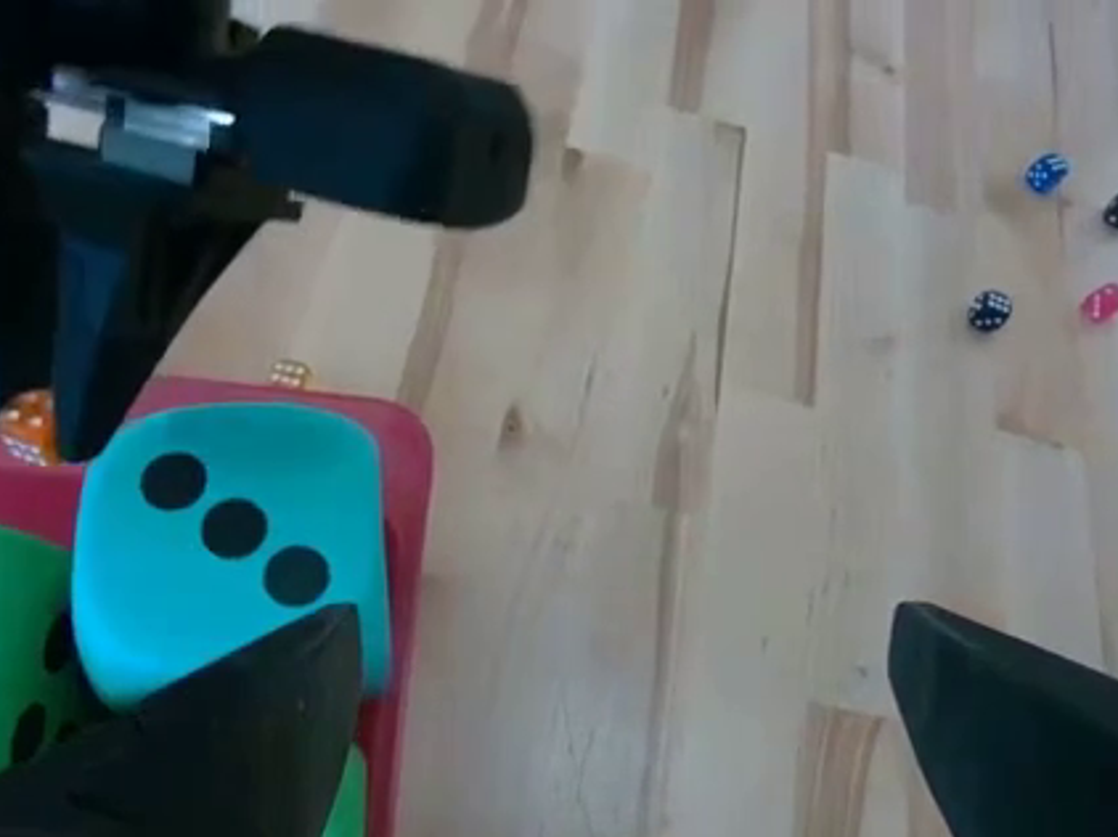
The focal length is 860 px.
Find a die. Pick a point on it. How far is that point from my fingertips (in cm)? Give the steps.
Where the fingertips would meet: pixel (635, 634), depth ~ 11.0 cm
Die: pixel (226, 541), depth ~ 22.6 cm
Ahead = object depth - fingertip depth = 22.6 - 11.0 = 11.6 cm
Right of the fingertips ~ -9.7 cm
Down from the fingertips ~ -0.4 cm
Total distance = sqrt(ahead**2 + right**2 + down**2) = sqrt(11.6**2 + (-9.7)**2 + (-0.4)**2) = 15.1 cm
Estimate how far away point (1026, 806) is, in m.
0.081
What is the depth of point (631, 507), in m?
0.342
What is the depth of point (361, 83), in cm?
14.1
